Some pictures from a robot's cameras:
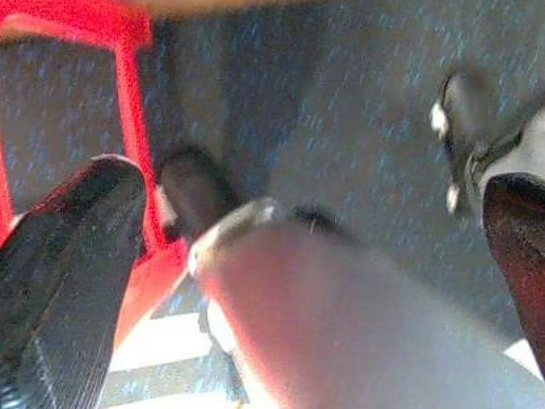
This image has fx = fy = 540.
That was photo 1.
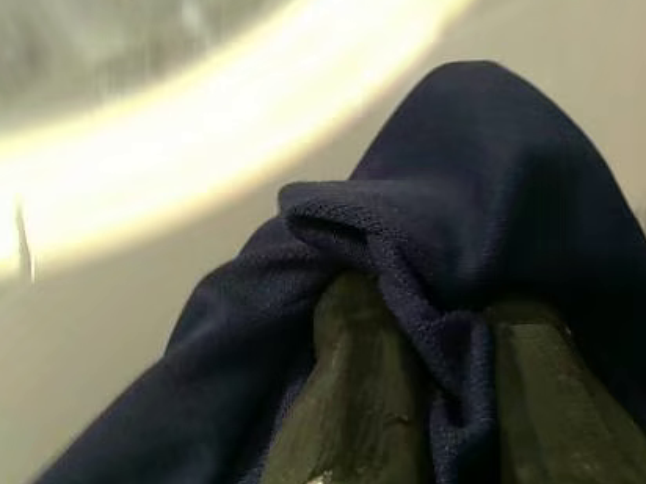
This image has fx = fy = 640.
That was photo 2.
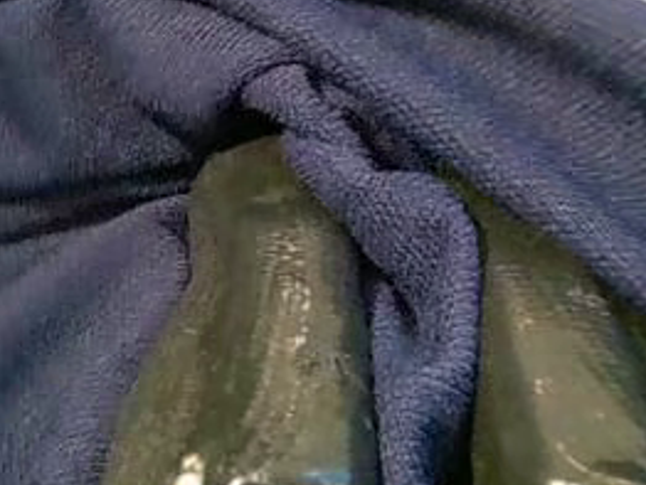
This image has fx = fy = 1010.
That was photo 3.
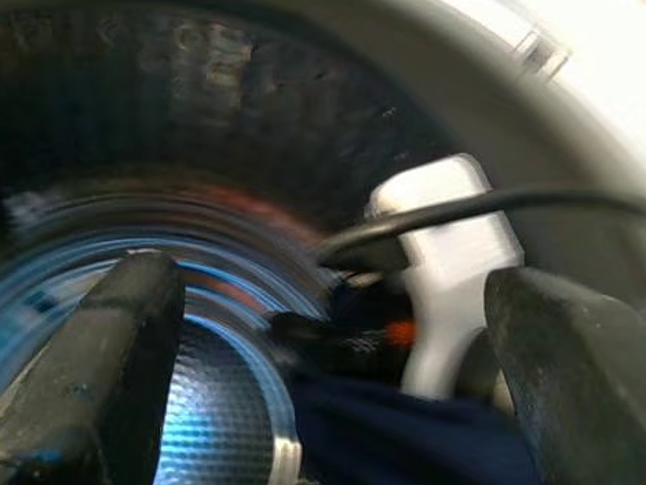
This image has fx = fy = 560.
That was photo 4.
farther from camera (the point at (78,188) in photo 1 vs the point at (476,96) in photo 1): point at (476,96) in photo 1
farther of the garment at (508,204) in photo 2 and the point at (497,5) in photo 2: point at (497,5) in photo 2
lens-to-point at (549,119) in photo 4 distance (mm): 272
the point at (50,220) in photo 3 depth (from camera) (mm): 107
